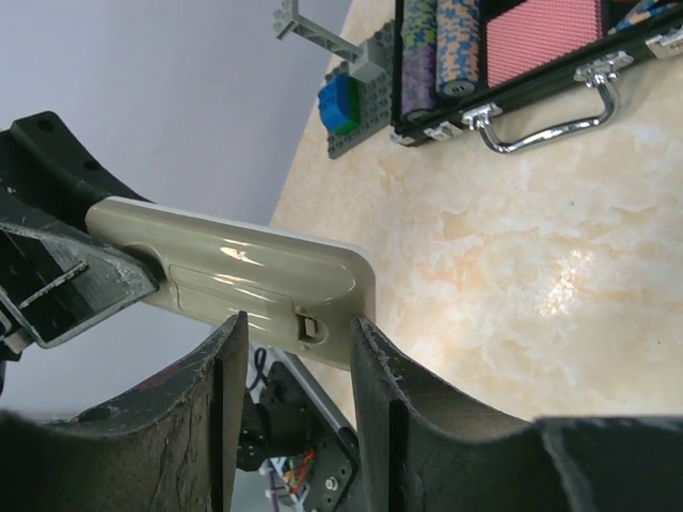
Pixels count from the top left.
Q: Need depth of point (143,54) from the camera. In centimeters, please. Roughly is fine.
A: 57 cm
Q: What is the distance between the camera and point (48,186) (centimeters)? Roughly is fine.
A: 22 cm
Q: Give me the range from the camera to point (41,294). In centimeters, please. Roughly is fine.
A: 20 cm
